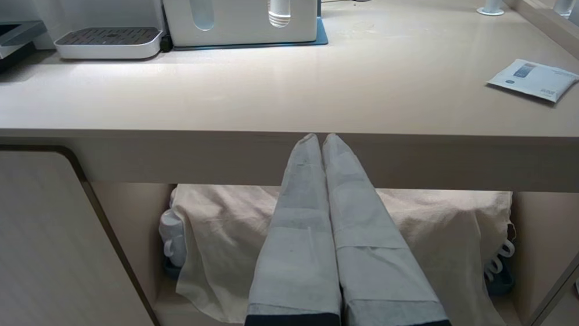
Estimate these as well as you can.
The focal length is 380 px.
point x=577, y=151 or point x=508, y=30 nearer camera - point x=577, y=151
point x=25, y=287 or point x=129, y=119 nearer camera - point x=129, y=119
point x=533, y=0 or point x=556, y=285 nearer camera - point x=556, y=285
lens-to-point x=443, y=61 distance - 0.65 m
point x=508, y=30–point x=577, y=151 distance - 0.38 m
